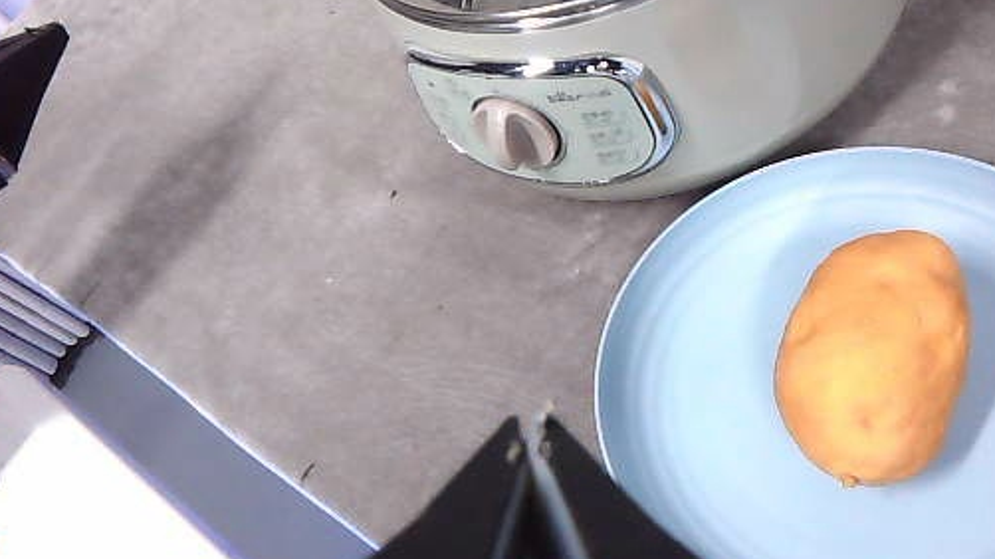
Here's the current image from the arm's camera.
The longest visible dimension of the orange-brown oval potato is 9 centimeters.
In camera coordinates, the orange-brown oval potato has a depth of 30 centimeters.
